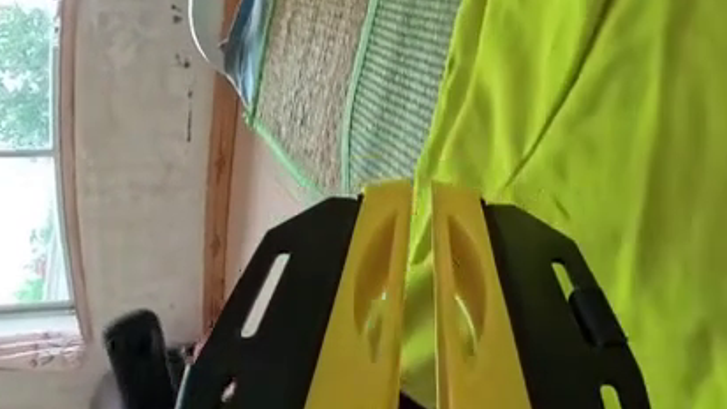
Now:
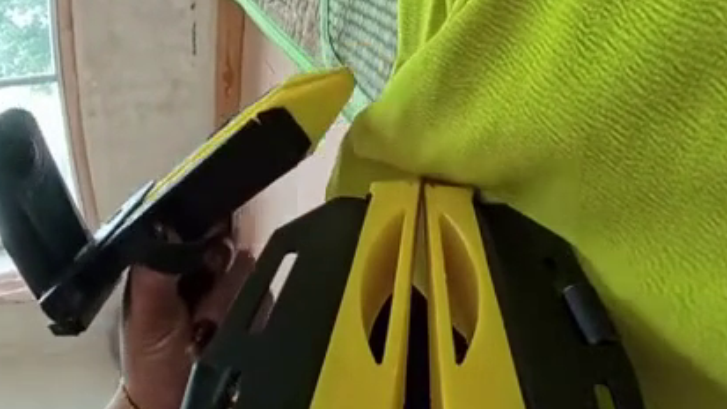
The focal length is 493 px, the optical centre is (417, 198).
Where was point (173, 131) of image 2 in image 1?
[164, 212]
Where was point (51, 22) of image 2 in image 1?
[51, 97]
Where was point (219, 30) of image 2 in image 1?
[213, 121]
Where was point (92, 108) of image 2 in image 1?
[87, 186]
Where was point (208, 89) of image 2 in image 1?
[200, 175]
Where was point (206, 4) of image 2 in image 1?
[203, 95]
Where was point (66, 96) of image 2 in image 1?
[62, 172]
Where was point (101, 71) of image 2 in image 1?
[98, 151]
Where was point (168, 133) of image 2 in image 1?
[158, 214]
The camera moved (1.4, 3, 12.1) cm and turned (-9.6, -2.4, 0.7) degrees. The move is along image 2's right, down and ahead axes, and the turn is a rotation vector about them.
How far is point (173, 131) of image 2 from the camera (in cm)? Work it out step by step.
Same point in image 1: (164, 212)
Lens distortion: too large to triangulate
Depth by eye ≈ 256.4 cm
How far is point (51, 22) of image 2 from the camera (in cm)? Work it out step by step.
Same point in image 1: (51, 97)
Lens distortion: too large to triangulate
Depth by eye ≈ 198.7 cm
